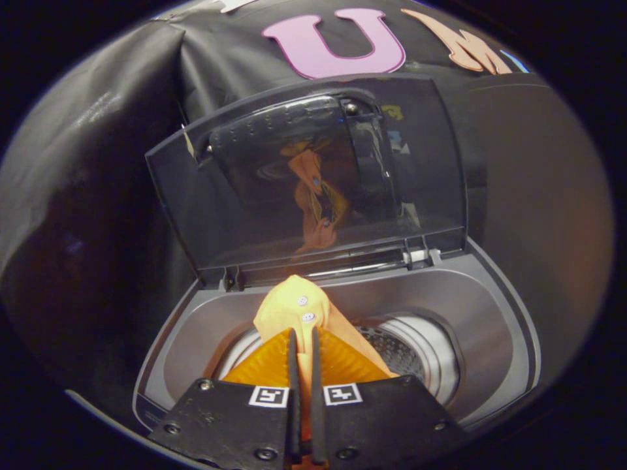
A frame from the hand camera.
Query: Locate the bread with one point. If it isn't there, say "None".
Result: None
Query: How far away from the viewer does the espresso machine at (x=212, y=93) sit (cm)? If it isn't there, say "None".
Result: None
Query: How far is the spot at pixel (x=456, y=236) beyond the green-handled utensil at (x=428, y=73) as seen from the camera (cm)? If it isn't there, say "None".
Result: None
